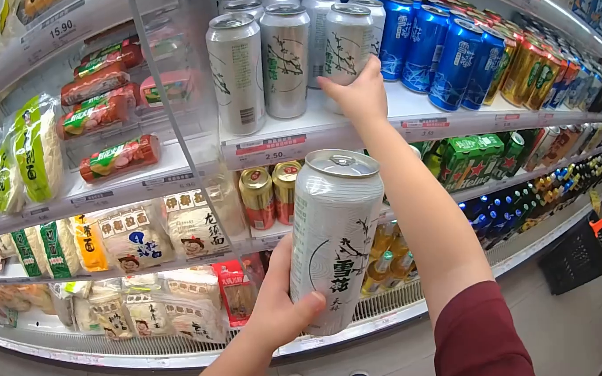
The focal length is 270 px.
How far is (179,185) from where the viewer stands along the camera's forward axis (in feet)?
1.280

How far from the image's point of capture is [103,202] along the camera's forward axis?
371mm

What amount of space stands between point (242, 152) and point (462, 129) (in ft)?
1.298

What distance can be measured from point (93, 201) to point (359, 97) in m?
0.445

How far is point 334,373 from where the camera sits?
1071 mm

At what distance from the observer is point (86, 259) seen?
0.524 metres

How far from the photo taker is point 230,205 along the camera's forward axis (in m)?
0.541

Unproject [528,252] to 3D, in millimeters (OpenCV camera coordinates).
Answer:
(1140, 318, 987)

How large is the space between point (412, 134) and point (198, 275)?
0.687m

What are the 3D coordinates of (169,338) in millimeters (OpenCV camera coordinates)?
(-457, 524, 767)

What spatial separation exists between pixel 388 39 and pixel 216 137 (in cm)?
34.0

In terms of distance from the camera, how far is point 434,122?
42.1cm

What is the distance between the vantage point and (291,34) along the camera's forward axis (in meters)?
0.308

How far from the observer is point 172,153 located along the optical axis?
1.313 ft

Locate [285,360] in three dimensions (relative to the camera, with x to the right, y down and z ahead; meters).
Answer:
(-0.059, 0.683, 0.930)

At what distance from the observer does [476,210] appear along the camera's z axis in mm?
837
